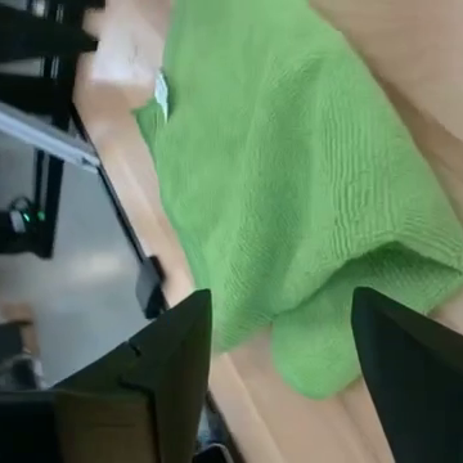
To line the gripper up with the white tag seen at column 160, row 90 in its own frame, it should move 63 mm left and 49 mm up.
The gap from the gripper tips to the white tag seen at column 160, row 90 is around 202 mm.
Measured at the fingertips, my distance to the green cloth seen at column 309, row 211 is 68 mm.
